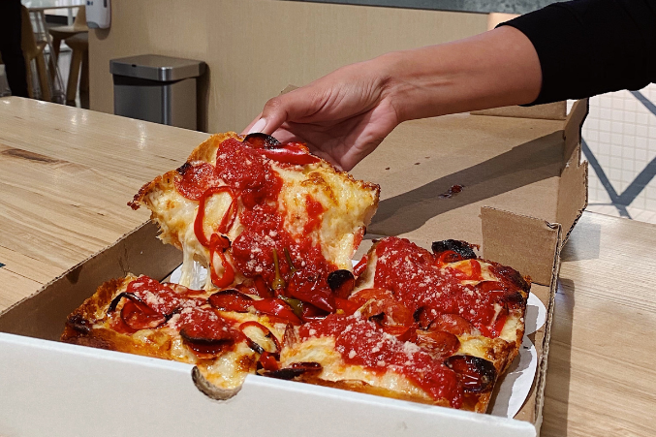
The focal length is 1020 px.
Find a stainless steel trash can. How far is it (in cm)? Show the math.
Location: (157, 88)
Edges: (113, 79), (195, 97)
Size in pixels = √((195 - 113)² + (97 - 79)²) = 84 px
True size ≈ 36.0 cm
Depth = focal length · true size / size in pixels = 1020 · 36.0 / 84 = 437.1 cm
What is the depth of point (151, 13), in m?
4.825
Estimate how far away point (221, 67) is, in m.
4.642
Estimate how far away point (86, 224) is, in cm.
215.2
